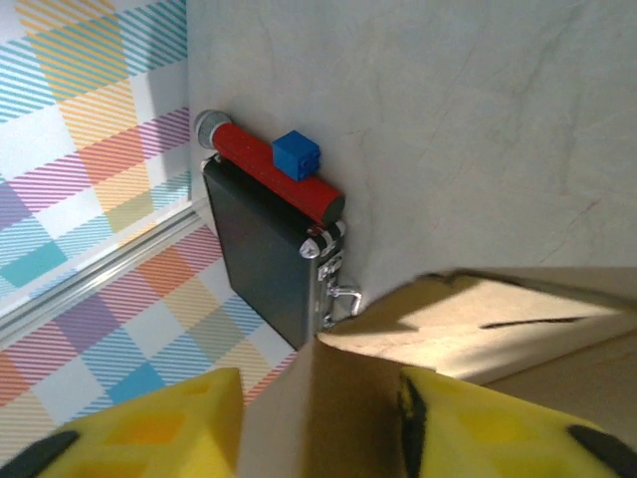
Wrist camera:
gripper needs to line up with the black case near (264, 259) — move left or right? left
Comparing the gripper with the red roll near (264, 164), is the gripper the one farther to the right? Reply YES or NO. YES
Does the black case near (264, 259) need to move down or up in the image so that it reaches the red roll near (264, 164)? up
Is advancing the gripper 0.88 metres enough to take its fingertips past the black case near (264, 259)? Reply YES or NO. YES
